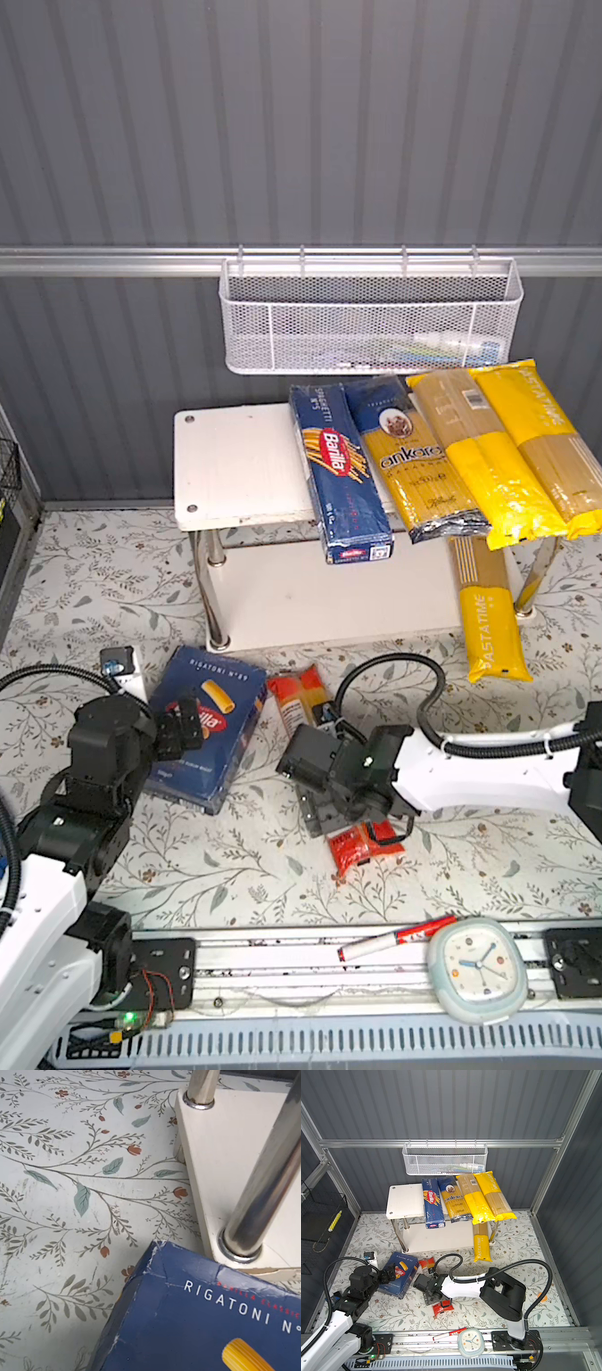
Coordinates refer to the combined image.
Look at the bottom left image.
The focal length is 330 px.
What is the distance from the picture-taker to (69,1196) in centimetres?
31.9

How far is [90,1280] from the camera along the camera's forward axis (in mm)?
267

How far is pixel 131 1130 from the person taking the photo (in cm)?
39.1

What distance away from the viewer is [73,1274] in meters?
0.269

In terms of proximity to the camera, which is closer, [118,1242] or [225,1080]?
[118,1242]

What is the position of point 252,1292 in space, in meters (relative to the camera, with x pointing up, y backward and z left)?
(-0.041, -0.197, -0.062)

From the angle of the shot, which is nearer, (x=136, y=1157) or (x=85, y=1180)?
(x=85, y=1180)

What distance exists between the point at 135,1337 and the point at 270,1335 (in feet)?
0.255

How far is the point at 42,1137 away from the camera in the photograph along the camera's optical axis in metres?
0.367

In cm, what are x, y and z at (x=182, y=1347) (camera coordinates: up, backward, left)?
(-6.5, -17.5, -1.7)

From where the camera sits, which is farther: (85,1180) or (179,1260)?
(85,1180)

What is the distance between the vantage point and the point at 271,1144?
15.9 centimetres

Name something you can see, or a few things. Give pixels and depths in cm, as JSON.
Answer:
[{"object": "rigatoni box", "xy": [165, 1353], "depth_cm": 17.1}, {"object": "chrome leg", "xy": [290, 1141], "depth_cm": 14.9}]

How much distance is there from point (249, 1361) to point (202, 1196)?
0.113 metres

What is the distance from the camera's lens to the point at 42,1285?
259 mm

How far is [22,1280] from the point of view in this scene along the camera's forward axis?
0.854ft

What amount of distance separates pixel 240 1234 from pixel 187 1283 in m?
0.043

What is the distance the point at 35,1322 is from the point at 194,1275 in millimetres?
126
